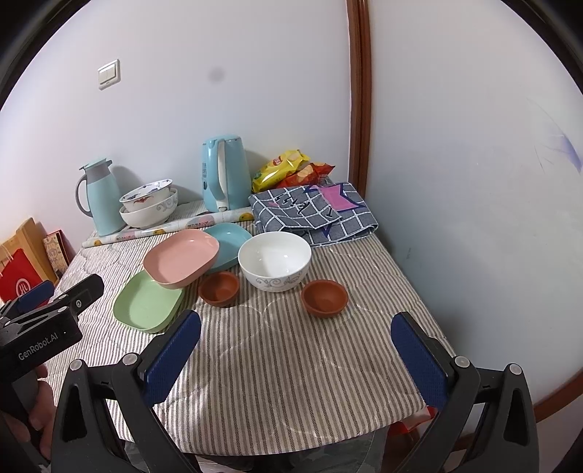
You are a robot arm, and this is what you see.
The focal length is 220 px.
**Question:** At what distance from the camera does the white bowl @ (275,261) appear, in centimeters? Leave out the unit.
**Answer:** 41.1

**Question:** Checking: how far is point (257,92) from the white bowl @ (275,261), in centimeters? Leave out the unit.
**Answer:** 51.6

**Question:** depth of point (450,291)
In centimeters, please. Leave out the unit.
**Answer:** 40.6

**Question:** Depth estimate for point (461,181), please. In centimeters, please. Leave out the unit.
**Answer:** 33.1

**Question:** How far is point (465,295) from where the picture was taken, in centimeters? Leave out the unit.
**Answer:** 35.6

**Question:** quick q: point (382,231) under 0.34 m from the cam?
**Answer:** no

